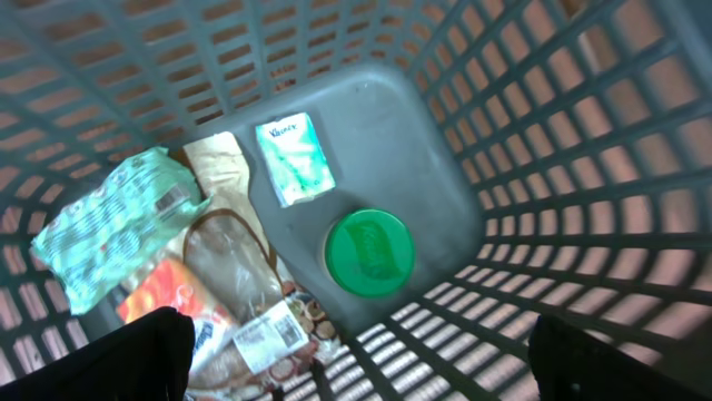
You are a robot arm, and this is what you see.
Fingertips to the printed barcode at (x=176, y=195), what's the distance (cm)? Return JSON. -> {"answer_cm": 23.0}
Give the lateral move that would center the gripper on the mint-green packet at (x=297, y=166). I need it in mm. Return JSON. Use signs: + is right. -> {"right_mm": -53}
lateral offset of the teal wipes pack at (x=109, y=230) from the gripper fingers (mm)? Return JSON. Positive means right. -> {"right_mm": -186}
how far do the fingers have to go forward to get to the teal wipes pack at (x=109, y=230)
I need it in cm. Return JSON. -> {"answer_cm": 16.1}
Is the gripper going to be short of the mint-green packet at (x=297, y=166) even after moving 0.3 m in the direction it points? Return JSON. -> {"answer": false}
